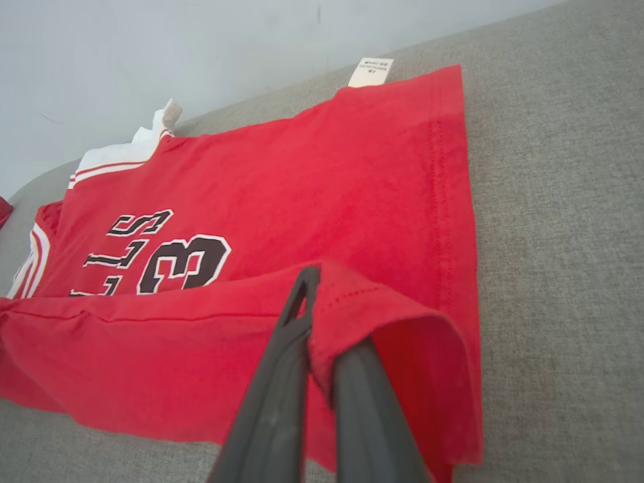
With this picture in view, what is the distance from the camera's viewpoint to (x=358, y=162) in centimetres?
19.1

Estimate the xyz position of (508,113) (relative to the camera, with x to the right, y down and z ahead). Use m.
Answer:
(0.107, -0.074, 0.183)

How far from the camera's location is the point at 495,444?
115 mm

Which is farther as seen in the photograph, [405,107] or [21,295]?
[21,295]

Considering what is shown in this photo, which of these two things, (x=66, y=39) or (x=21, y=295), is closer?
(x=21, y=295)

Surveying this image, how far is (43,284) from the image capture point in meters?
0.28

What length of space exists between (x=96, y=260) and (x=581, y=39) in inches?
14.78

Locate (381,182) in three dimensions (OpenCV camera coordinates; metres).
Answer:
(0.032, -0.032, 0.177)

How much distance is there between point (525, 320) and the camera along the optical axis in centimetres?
12.8

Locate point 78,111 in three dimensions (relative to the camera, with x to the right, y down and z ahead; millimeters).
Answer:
(-427, -230, 575)

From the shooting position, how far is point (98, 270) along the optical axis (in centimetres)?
25.3

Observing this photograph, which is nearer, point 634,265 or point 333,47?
point 634,265

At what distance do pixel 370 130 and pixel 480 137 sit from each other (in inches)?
2.46

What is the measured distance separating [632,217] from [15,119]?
2.929 ft

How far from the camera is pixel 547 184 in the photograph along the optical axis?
0.499 ft

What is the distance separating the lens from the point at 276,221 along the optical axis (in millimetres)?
199

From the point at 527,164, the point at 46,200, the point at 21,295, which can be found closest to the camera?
the point at 527,164

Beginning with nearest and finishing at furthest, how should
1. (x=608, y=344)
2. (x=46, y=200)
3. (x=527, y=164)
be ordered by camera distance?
(x=608, y=344), (x=527, y=164), (x=46, y=200)

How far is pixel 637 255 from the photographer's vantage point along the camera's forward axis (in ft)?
0.40

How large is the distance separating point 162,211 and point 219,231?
7.6 centimetres

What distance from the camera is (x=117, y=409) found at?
0.566 feet

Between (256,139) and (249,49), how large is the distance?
0.26 metres

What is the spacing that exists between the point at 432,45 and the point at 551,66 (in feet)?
0.32
